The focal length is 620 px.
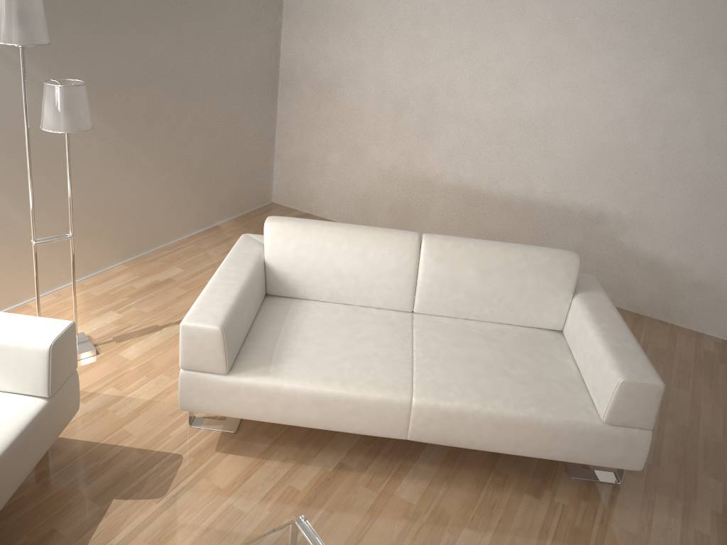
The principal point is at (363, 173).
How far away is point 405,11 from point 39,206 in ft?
8.45

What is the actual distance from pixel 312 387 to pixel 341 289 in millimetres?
609

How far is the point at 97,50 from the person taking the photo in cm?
340

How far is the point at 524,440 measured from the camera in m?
2.30

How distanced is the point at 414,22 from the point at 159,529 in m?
3.28

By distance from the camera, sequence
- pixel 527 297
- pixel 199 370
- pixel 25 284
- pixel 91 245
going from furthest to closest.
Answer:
pixel 91 245
pixel 25 284
pixel 527 297
pixel 199 370

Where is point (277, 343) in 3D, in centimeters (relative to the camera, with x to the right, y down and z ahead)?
(-35, 69, 252)

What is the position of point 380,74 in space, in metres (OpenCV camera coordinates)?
(0.12, -0.71, 4.46)

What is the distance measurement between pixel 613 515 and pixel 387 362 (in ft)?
3.32

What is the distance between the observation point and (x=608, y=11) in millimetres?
3648

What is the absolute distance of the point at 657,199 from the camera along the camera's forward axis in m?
3.74

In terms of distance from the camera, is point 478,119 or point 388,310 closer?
point 388,310

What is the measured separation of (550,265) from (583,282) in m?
0.25

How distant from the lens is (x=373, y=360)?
2.47 metres

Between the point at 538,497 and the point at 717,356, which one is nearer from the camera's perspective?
the point at 538,497

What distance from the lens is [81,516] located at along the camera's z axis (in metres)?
2.12

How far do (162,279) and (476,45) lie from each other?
2.47 m

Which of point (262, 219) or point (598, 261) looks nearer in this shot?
point (598, 261)

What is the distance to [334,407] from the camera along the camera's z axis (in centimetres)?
232

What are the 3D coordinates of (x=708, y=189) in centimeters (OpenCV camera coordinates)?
(200, 10, 359)

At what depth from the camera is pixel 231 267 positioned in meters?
2.73

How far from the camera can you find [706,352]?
3557 mm

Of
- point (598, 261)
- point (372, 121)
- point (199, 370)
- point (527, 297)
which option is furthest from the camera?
point (372, 121)
